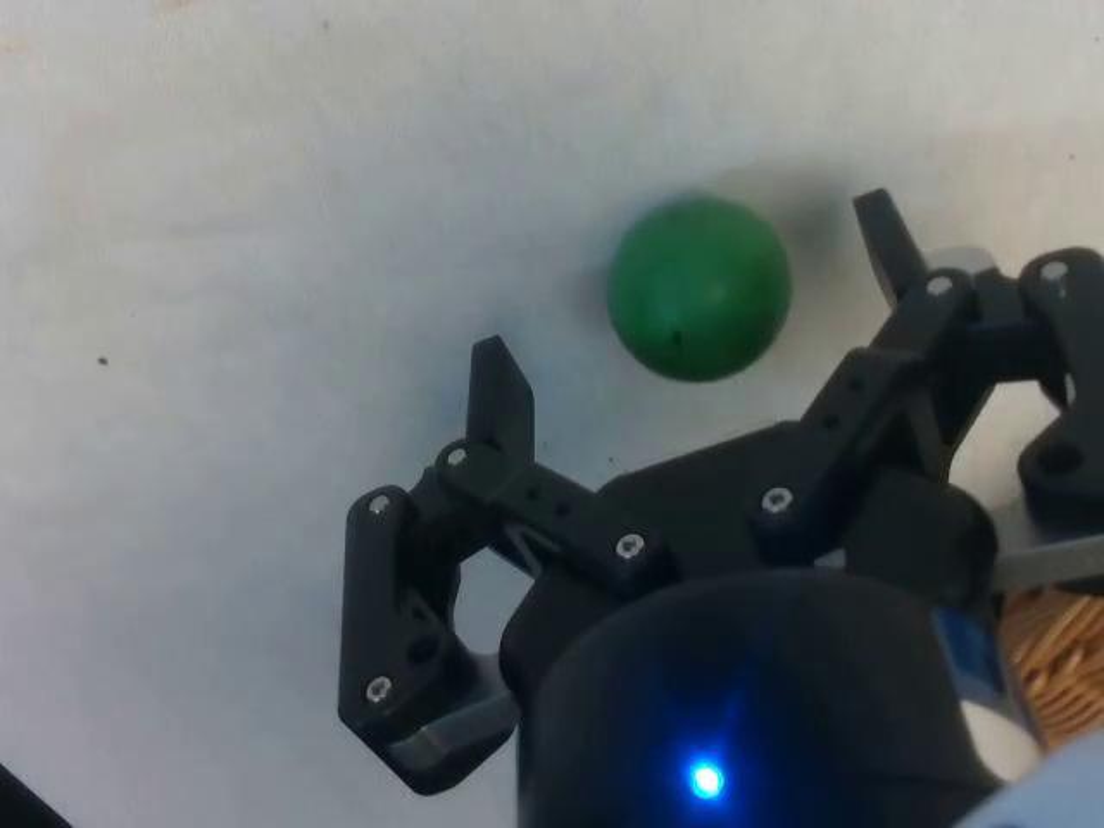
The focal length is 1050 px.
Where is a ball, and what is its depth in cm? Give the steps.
Position in the image: (699, 287)
Edge pixels: (698, 195), (698, 382)
Size in pixels = 382 - 195 = 187 px
Actual size: about 4.3 cm
Distance = focal length * actual size / size in pixels = 1050 * 4.3 / 187 = 24.1 cm
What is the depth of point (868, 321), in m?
0.275
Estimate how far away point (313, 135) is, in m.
0.256
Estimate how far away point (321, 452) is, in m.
0.323
